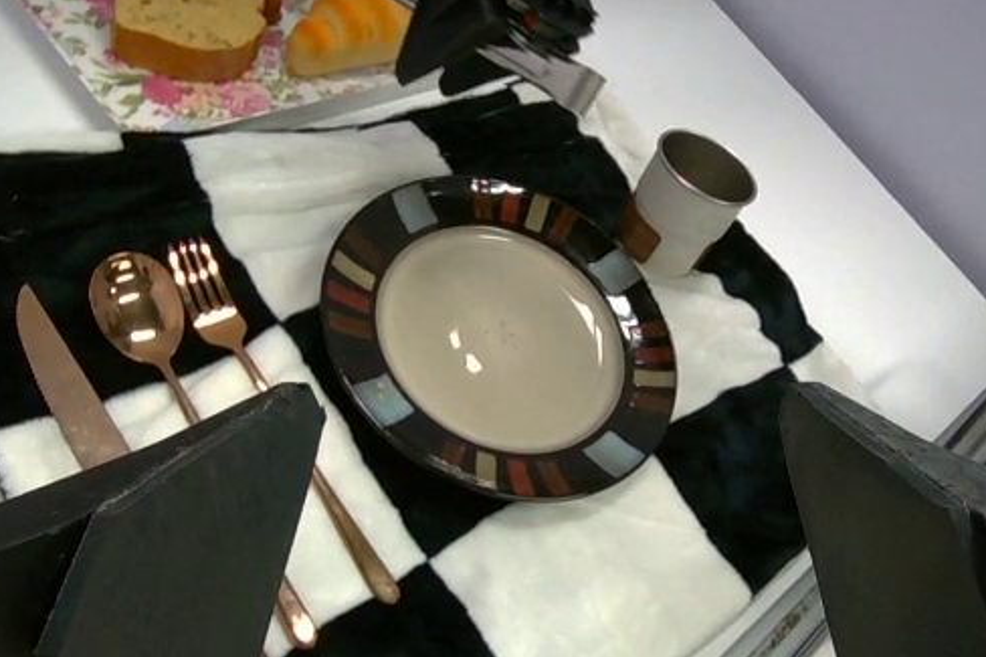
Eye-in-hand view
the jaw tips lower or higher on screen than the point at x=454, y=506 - higher
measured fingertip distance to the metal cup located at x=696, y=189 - 17.5 in
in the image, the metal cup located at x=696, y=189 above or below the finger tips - above
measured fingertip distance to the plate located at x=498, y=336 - 12.9 in
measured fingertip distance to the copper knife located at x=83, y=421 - 11.3 in
